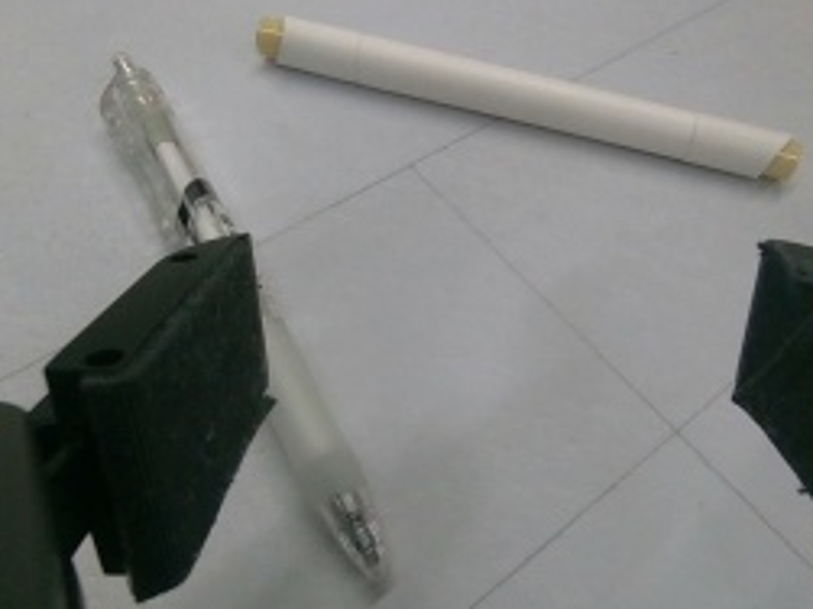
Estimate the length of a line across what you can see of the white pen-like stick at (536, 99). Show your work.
Real span ≈ 14.6 cm
Edge pixels: (257, 34), (799, 162)
Span in the image = sqrt((799 - 257)^2 + (162 - 34)^2) = 557 px
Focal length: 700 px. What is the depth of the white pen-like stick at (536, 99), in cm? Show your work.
Depth = focal length * real span / span in the image = 700 * 14.6 / 557 = 18.3 cm
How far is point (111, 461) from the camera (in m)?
0.075
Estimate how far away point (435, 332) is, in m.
0.155
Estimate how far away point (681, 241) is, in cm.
17.2
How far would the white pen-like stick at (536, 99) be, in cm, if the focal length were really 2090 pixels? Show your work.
Depth = focal length * real span / span in the image = 2090 * 14.6 / 557 = 54.8 cm
